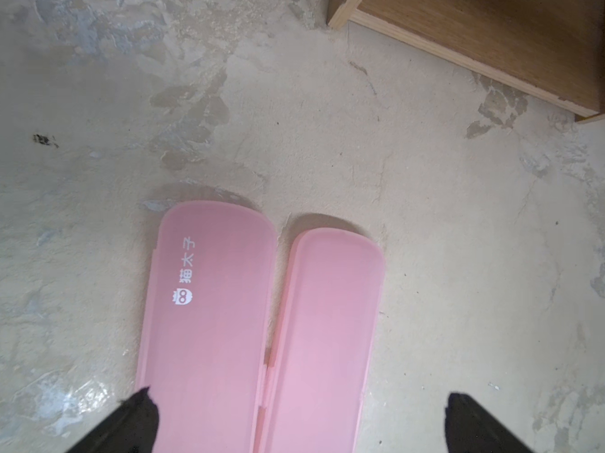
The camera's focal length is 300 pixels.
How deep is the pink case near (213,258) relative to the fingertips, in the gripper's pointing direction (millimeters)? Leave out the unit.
100

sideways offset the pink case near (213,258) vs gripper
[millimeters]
57 left

